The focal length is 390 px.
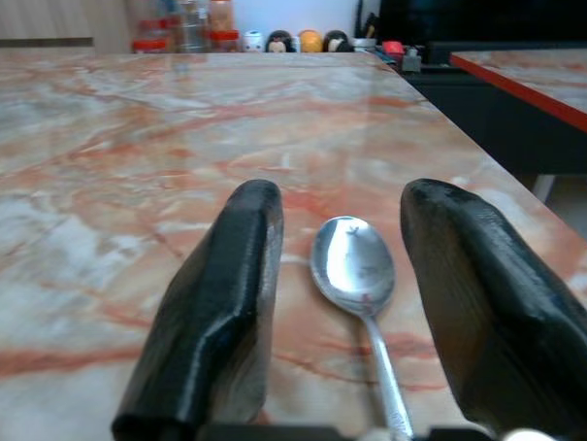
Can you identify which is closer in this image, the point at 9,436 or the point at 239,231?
the point at 239,231

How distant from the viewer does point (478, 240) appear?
0.219 ft

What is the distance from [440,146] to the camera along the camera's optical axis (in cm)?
35.2

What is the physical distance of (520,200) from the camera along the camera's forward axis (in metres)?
0.27

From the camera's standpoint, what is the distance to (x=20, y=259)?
0.21m

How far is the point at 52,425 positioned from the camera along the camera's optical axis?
0.13 metres

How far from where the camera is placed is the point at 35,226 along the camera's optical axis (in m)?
0.24

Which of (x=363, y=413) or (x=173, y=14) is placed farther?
(x=173, y=14)

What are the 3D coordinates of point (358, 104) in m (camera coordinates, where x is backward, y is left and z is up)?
(-0.468, -0.079, 0.141)

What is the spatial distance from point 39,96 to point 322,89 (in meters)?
0.38

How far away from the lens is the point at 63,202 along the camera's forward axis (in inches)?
10.40

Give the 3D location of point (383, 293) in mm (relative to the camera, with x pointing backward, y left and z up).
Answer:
(-175, -40, -33)

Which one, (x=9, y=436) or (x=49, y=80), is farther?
(x=49, y=80)

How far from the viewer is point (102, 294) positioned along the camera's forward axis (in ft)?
0.61

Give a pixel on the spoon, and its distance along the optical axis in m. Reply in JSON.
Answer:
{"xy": [357, 281], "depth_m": 0.177}

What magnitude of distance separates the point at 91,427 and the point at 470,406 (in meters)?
0.12

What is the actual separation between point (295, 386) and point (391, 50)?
145.5 centimetres

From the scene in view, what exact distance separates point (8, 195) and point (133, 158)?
0.09 metres
